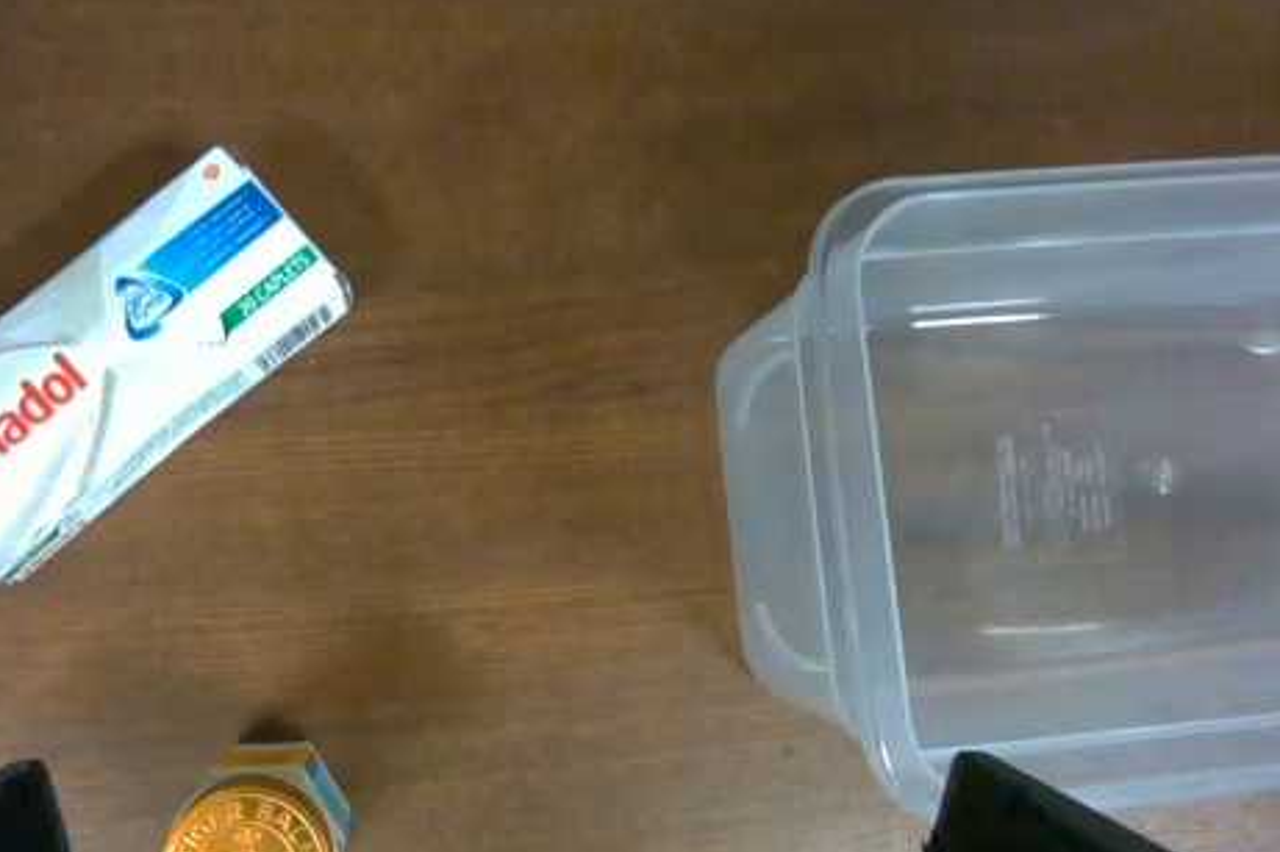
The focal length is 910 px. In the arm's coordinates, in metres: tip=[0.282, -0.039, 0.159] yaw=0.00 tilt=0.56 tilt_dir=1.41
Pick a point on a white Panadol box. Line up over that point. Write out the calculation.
White Panadol box: pixel (26, 431)
Going straight down, the gripper lands at: (444, 658)
Error right in the image ≈ -0.107 m
Error up in the image ≈ 0.059 m
Image right, in the arm's axes = (cos(yaw), sin(yaw)) = (cos(0.00), sin(0.00)) = (1.000, 0.000)
Image up, in the arm's axes = (-sin(yaw), cos(yaw)) = (0.000, 1.000)
Move = error right · image right + error up · image up = -0.107 · (1.000, 0.000) + 0.059 · (0.000, 1.000) = (-0.107, 0.059) m
New position = tip + move = (0.282, -0.039) + (-0.107, 0.059) = (0.175, 0.020) m
Length of the move = √((-0.107)² + 0.059²) = 0.122 m
Lined up before the move (within 0.02 m)? 0.122 ≥ 0.02, so no
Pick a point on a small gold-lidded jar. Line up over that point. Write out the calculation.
Small gold-lidded jar: pixel (262, 828)
Going straight down, the gripper lands at: (444, 658)
Error right in the image ≈ -0.042 m
Error up in the image ≈ -0.034 m
Image right, in the arm's axes = (cos(yaw), sin(yaw)) = (cos(0.00), sin(0.00)) = (1.000, 0.000)
Image up, in the arm's axes = (-sin(yaw), cos(yaw)) = (0.000, 1.000)
Move = error right · image right + error up · image up = -0.042 · (1.000, 0.000) + (-0.034) · (0.000, 1.000) = (-0.042, -0.034) m
New position = tip + move = (0.282, -0.039) + (-0.042, -0.034) = (0.240, -0.073) m
Length of the move = √((-0.042)² + (-0.034)²) = 0.054 m
Lined up before the move (within 0.02 m)? 0.054 ≥ 0.02, so no
